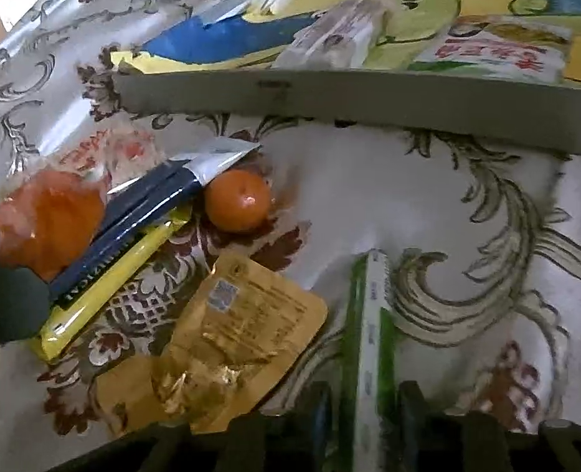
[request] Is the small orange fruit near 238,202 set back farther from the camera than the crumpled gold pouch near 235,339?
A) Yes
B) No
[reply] A
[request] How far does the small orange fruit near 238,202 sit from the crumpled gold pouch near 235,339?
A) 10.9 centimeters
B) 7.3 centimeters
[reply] B
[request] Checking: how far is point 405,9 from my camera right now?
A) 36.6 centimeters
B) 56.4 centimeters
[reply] A
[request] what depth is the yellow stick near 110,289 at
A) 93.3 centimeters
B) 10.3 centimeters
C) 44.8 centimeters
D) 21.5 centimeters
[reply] D
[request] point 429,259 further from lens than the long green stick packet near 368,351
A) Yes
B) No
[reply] A
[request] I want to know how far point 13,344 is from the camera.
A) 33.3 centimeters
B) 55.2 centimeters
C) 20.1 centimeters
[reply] C
